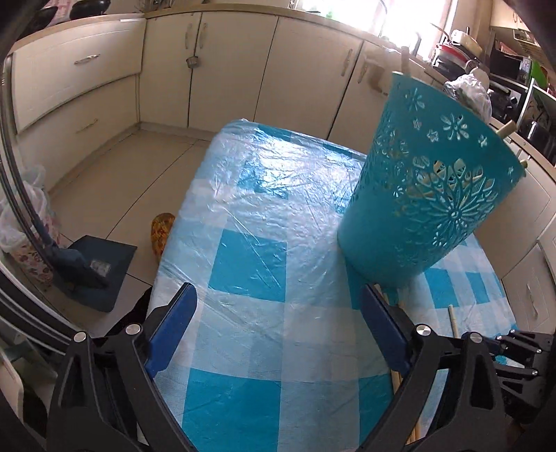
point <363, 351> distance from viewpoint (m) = 0.13
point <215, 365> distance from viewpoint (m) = 0.10
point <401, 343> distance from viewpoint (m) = 0.06
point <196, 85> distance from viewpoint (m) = 0.85
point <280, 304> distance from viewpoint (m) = 0.14
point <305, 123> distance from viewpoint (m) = 0.93
